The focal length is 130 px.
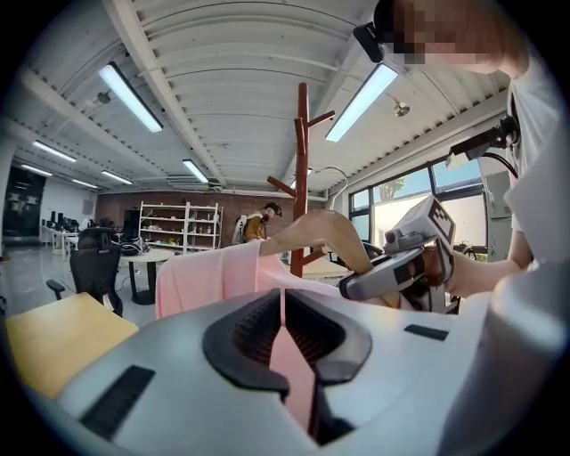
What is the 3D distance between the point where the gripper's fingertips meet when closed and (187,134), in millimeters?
2920

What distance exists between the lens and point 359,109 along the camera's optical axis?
1.089 m

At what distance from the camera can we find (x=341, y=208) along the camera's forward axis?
4.513 metres

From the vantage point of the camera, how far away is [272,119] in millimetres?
1808

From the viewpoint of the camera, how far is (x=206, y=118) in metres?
1.649

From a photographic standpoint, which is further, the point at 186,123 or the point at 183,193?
the point at 183,193

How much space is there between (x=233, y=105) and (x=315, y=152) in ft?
6.311

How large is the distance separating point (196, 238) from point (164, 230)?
1309 mm

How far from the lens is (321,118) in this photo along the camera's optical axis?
1.058ft

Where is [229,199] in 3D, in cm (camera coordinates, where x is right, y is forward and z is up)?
(-208.0, 471.6, 99.9)

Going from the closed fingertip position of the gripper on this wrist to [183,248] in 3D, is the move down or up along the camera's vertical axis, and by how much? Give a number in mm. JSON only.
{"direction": "down", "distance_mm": 698}

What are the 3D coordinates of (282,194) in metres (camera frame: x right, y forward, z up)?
(-0.112, 5.017, 1.227)

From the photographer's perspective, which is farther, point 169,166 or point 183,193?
point 183,193

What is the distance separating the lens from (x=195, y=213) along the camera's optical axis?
4219 mm

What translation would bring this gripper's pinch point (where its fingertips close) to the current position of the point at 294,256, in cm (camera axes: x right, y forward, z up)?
(1.3, 20.7, -1.8)

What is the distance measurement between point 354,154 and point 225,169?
3483 mm

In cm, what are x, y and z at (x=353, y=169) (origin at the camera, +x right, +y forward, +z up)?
(190.0, 341.1, 162.0)

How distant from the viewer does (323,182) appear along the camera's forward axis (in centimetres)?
451.2

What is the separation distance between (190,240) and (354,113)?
5.444 metres

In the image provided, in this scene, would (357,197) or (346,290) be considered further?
(357,197)

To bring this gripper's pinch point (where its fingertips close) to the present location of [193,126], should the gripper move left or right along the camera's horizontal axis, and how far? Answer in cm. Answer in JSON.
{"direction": "left", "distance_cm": 162.9}

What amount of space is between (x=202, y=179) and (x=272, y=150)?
2110 mm

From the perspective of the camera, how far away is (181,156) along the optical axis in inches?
104.21

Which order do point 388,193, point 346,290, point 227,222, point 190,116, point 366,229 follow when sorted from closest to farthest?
point 346,290
point 190,116
point 388,193
point 366,229
point 227,222

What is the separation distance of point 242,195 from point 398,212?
4.890m

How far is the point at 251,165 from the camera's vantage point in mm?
3437

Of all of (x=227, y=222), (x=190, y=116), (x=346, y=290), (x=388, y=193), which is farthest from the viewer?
(x=227, y=222)
